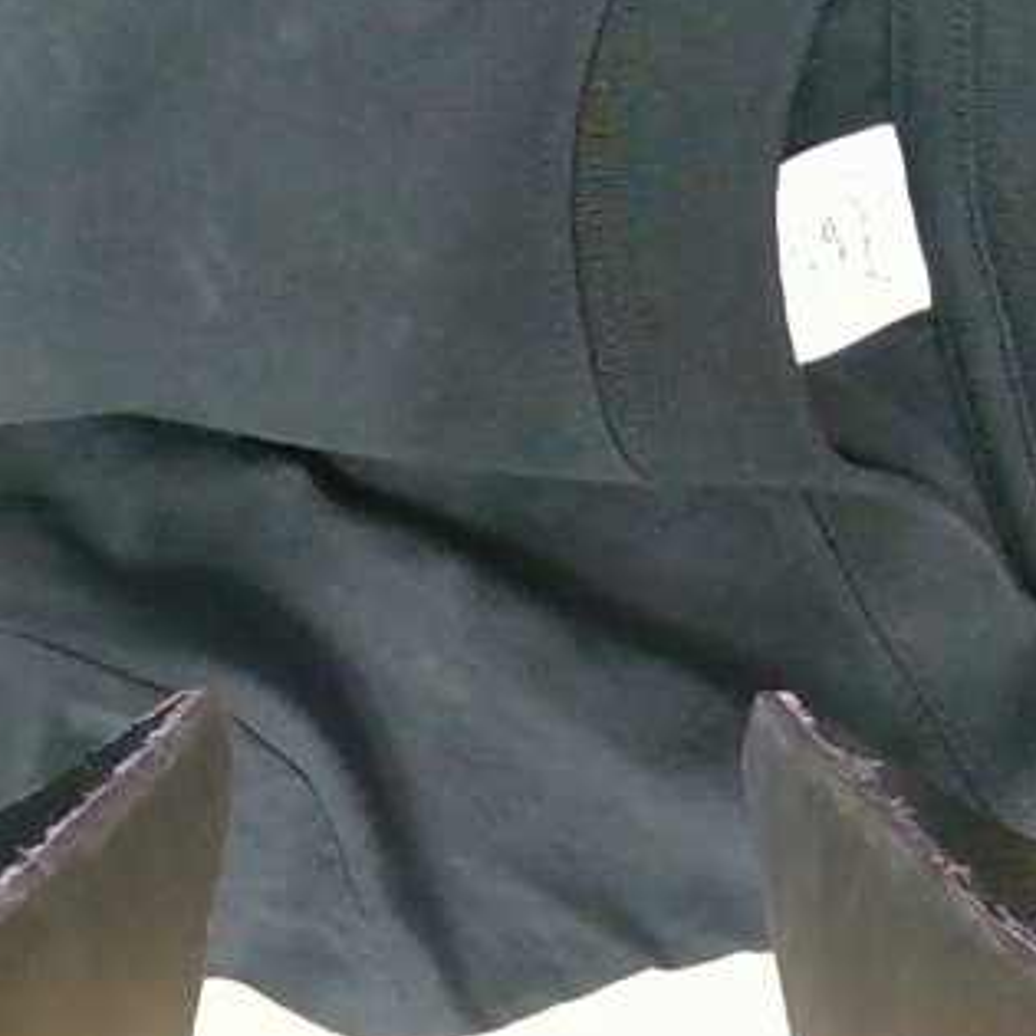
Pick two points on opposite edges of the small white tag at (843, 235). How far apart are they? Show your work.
Physical span ≈ 3.2 cm
Opposite edges: (824, 144), (866, 337)
Apparent span = √((866 - 824)² + (337 - 144)²) = 198 px
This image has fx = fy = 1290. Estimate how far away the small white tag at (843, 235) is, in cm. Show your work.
Distance = focal length × physical span / apparent span = 1290 × 3.2 / 198 = 20.8 cm
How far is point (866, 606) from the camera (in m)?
0.230
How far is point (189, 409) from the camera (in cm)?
23.2
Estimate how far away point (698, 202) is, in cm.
21.1
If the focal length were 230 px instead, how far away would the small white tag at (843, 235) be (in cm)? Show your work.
Distance = focal length × physical span / apparent span = 230 × 3.2 / 198 = 3.7 cm
